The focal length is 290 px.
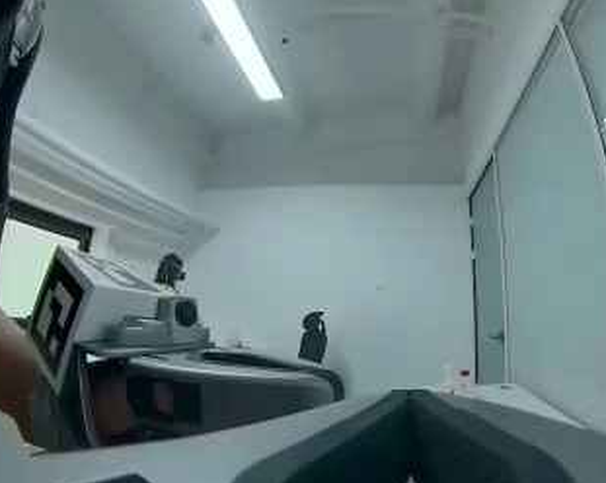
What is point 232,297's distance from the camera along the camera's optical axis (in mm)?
3231

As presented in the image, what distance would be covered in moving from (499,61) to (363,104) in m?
1.77

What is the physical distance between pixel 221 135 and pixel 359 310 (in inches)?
110.02

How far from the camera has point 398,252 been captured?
108.59 inches

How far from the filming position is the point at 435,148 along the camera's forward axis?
2.89 metres

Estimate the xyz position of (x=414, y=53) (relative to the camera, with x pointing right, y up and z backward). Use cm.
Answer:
(91.4, 177.7, -234.7)

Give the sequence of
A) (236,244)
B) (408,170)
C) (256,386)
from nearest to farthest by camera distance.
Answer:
(256,386) < (408,170) < (236,244)

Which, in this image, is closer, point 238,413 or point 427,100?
point 238,413

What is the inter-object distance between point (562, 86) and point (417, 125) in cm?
231.7

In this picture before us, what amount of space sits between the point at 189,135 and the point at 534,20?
3510mm

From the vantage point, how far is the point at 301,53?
256.9cm

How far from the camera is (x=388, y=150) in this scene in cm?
305.9

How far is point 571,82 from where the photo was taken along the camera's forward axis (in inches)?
29.25

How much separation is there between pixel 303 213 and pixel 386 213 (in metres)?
0.89

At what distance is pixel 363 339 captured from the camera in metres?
2.67

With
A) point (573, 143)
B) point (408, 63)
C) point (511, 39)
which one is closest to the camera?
point (573, 143)

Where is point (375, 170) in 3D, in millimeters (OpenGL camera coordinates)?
(738, 767, -3052)

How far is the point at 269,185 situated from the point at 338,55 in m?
1.55

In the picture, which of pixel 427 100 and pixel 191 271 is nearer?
pixel 427 100

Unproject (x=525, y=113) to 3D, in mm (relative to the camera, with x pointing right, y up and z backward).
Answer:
(1141, 722, -1206)

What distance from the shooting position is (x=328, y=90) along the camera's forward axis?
9.810ft

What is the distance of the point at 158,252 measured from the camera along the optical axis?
130.71 inches
